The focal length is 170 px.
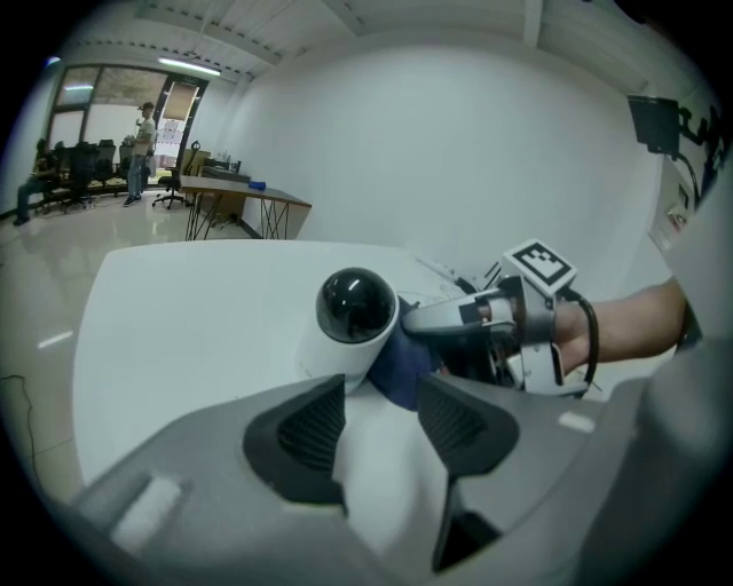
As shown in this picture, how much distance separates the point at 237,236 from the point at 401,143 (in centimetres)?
211.8

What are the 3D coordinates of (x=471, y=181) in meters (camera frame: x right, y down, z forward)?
(0.551, -0.629, 0.822)

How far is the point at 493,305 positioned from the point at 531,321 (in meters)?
0.037

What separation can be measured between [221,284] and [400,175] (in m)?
1.156

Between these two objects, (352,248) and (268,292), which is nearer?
(268,292)

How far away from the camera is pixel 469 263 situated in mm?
925

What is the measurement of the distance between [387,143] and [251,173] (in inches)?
78.63

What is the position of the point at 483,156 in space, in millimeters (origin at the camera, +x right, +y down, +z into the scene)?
(626, -778, 749)

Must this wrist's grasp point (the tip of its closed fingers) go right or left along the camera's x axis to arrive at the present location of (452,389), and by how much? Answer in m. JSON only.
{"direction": "right", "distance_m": 0.027}

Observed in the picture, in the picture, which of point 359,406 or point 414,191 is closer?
point 359,406

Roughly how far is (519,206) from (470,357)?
3.436ft

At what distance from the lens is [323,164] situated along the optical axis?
1239mm

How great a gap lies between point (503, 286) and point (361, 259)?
1.429 ft

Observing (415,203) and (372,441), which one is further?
(415,203)

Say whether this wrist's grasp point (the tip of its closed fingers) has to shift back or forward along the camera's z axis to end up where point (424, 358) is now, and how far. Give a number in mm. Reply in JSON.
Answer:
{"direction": "forward", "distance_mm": 41}

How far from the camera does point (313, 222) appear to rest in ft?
4.580

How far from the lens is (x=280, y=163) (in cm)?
148.2

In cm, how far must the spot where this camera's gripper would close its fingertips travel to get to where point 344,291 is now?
6.0

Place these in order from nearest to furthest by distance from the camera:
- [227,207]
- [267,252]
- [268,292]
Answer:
[268,292] < [267,252] < [227,207]

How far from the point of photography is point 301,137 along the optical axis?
129.3 centimetres

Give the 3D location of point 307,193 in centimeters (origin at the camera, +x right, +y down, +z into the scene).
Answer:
(-60.5, -86.7, 137.1)

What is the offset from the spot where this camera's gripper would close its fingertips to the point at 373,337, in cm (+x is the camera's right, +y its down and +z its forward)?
(-0.9, -2.3, 0.2)

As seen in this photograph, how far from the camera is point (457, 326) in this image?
141mm

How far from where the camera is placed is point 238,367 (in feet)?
0.405

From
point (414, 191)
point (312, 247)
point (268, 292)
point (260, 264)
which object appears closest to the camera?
point (268, 292)

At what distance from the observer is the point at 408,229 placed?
1.052 m

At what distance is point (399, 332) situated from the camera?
0.530 ft
